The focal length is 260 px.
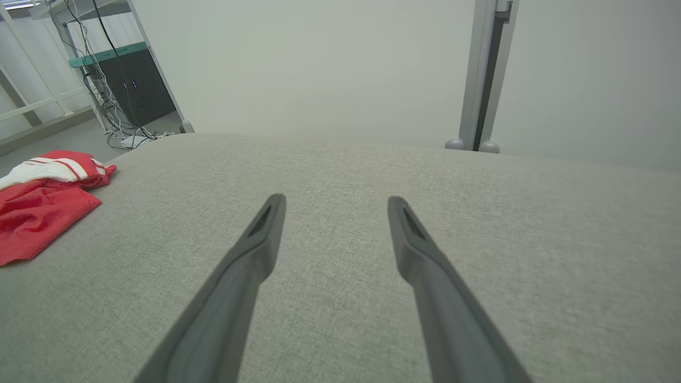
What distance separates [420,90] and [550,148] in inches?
11.49

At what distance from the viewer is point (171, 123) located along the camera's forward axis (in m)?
1.73

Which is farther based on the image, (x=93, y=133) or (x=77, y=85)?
(x=77, y=85)

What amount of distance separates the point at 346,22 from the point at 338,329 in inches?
23.50

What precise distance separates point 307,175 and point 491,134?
1.496 ft

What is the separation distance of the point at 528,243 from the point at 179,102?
3.712 feet

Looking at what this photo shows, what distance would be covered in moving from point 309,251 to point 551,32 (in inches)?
21.26

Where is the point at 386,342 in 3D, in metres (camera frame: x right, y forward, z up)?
(0.027, 0.143, -0.086)

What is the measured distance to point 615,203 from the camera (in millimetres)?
209

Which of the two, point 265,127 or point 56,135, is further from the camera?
point 56,135

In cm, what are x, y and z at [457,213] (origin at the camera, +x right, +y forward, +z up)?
(10.1, 22.0, -2.0)

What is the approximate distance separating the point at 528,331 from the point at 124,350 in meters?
0.24

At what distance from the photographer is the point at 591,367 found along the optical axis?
0.12m

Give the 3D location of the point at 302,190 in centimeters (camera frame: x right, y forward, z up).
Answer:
(-3.8, 27.7, -0.2)

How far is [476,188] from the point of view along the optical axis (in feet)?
0.81

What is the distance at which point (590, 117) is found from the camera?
456 millimetres

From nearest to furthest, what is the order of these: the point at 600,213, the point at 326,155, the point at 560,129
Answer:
the point at 600,213, the point at 326,155, the point at 560,129

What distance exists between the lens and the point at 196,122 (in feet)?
3.24

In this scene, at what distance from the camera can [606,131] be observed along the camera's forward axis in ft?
1.50

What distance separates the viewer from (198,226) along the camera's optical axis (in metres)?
0.25

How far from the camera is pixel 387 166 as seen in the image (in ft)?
0.99

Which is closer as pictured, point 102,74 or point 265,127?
point 265,127

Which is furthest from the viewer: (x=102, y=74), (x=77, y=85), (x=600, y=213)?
(x=77, y=85)
